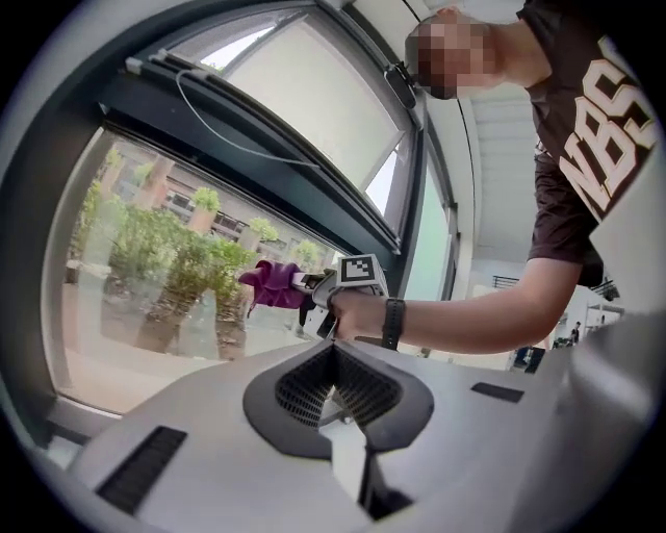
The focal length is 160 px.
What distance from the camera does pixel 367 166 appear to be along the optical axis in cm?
72.2

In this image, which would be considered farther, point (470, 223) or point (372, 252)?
point (470, 223)

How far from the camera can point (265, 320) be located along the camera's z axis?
0.363m

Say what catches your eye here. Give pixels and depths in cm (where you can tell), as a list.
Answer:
- cloth (267,283): 29.8 cm
- glass (145,292)

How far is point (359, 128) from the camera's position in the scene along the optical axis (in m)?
0.603

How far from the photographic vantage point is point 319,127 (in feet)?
1.727

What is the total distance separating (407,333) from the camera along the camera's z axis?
20.5 centimetres

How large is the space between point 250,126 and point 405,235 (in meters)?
0.560

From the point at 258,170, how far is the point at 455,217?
262.3 cm

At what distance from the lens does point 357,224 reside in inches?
15.48

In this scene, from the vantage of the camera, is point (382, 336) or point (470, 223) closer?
point (382, 336)

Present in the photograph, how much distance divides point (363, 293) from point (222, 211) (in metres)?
0.301

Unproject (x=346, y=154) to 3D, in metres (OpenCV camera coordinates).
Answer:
(0.062, -0.506, 0.637)

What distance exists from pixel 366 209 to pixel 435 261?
1.403 metres

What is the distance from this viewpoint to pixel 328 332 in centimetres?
24.0

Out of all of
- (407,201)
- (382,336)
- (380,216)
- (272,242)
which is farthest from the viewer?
(407,201)

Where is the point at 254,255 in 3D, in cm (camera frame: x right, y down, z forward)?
(-17.1, -1.9, 32.4)

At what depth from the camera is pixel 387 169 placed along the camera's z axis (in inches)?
28.60
